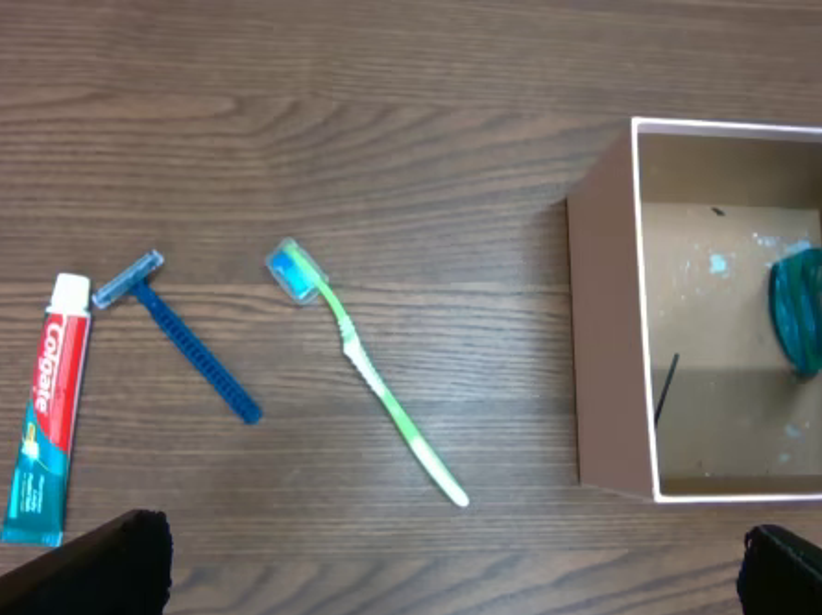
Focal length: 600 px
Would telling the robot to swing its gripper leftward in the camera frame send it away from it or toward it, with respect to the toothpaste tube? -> toward it
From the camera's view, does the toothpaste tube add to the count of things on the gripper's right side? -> no
